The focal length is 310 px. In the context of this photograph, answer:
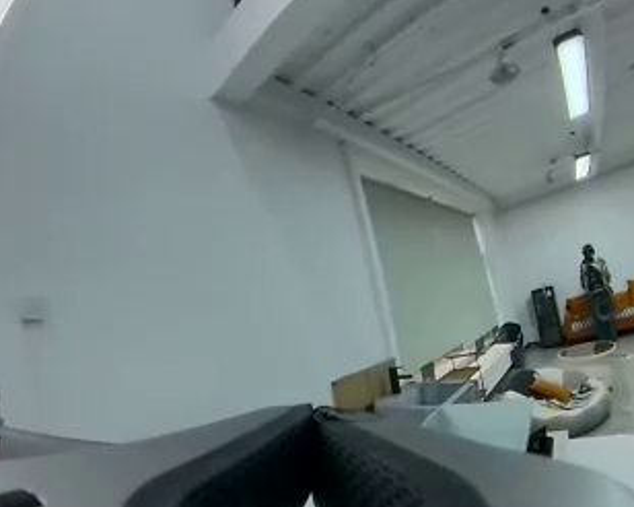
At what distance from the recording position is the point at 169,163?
1377 mm

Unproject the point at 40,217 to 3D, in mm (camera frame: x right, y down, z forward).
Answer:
(-1040, -134, 931)

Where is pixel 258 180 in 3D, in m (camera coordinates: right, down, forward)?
(-0.338, -0.422, 1.741)

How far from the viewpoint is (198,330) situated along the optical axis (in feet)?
4.155

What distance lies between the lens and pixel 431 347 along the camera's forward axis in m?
3.105

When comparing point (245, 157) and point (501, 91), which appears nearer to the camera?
point (245, 157)

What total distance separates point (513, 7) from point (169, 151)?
222.1cm

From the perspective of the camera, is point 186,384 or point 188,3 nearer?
point 186,384

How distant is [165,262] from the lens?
1.248m

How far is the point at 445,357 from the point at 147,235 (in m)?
3.230

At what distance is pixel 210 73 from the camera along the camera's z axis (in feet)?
5.464

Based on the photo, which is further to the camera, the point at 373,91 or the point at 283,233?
the point at 373,91

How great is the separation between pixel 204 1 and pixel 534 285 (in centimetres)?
639.2

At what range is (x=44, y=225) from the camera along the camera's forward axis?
36.86 inches

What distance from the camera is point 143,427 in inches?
39.13

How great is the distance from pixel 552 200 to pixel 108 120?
6606 mm

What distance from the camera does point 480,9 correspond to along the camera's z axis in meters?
1.484

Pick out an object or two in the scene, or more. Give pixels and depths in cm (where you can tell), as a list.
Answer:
- tabletop (604,466)
- storage bin (480,421): 41.3 cm
